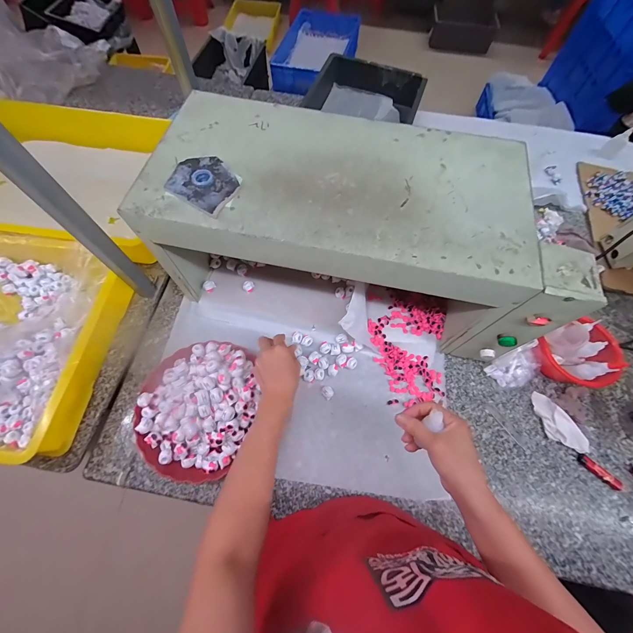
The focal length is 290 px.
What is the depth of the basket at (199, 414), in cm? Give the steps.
Opposite edges: (198, 342), (197, 484)
Real size ≈ 26.1 cm
Size in pixels = √((198 − 197)² + (484 − 342)²) = 142 px
Depth = focal length × real size ÷ size in pixels = 290 × 26.1 ÷ 142 = 53.3 cm
